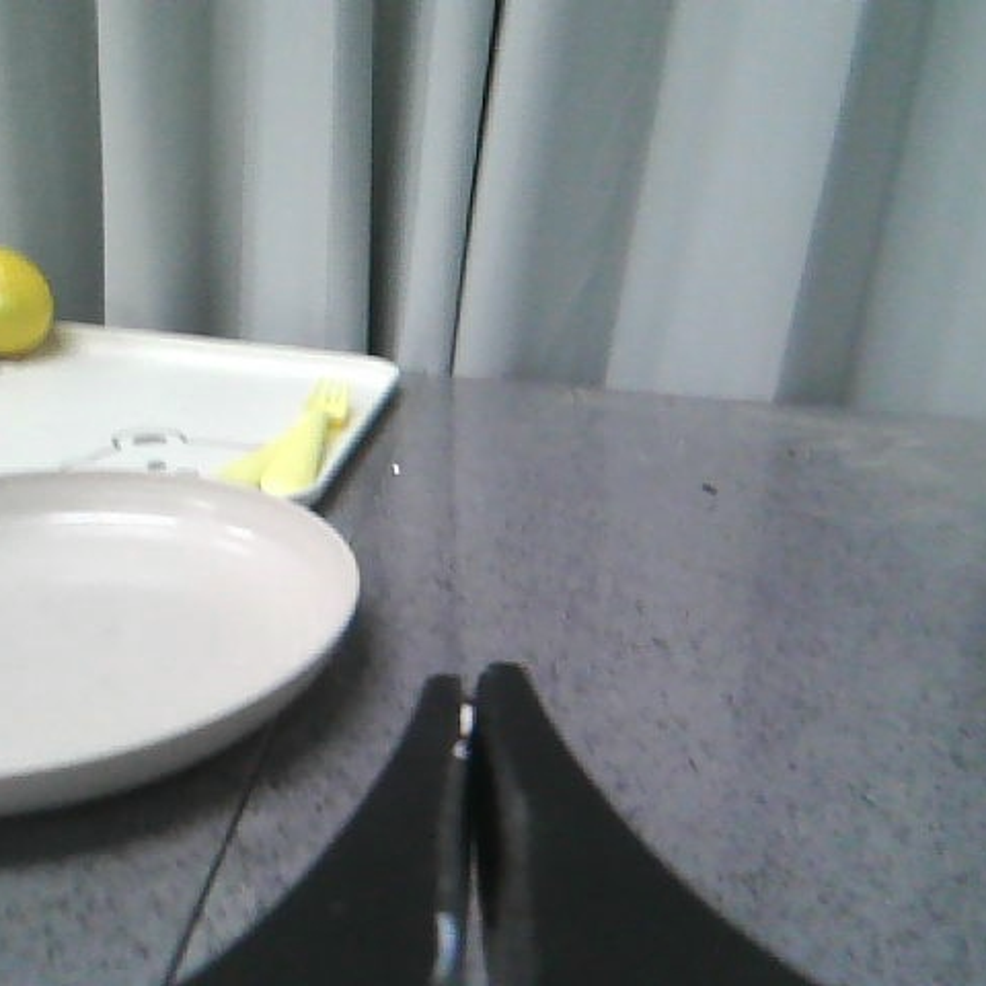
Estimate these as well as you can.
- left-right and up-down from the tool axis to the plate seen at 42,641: left by 6 in, down by 4 in
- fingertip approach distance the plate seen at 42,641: 8 in
